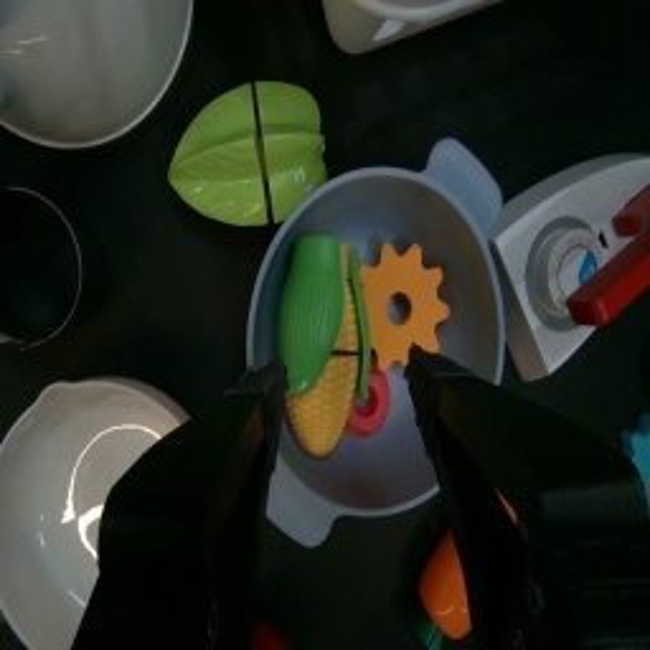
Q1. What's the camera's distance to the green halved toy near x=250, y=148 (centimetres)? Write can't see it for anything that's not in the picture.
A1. 18.0 cm

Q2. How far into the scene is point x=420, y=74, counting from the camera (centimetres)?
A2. 21.2 cm

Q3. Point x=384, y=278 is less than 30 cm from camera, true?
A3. yes

